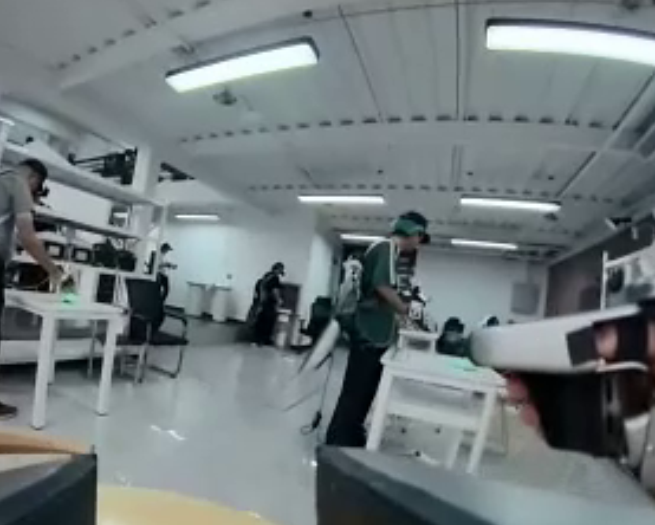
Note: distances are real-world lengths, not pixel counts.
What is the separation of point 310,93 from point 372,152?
1452 mm

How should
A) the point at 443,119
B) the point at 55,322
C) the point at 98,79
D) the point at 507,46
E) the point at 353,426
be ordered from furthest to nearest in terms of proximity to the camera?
1. the point at 443,119
2. the point at 98,79
3. the point at 353,426
4. the point at 507,46
5. the point at 55,322

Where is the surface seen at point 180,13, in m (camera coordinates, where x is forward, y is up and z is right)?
(2.130, 1.820, -0.916)

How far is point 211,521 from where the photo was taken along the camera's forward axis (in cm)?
37.5

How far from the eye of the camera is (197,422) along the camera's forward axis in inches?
91.62

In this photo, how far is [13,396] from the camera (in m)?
1.714

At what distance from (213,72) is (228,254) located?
3.263 m

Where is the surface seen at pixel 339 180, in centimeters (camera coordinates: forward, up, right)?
(554.5, 123.7, 20.4)

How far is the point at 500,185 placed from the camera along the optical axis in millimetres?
5120

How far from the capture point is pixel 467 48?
8.244 feet

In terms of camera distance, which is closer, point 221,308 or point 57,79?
point 57,79

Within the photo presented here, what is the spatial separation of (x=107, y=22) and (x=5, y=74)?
3.808 feet

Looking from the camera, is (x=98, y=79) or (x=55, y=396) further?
(x=98, y=79)

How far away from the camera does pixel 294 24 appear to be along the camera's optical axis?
2.355 metres

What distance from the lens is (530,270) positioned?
5.746 meters

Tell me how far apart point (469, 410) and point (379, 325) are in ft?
2.364

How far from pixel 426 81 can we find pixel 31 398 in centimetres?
399.1

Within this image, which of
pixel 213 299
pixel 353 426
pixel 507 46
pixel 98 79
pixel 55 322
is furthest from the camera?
pixel 213 299

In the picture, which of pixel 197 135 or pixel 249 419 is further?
pixel 197 135

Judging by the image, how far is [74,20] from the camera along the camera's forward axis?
1996 millimetres

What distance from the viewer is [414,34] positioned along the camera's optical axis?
242.9cm

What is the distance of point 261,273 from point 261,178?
54.91 inches

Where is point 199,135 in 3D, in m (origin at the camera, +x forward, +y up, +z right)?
(4.213, 1.644, -1.537)
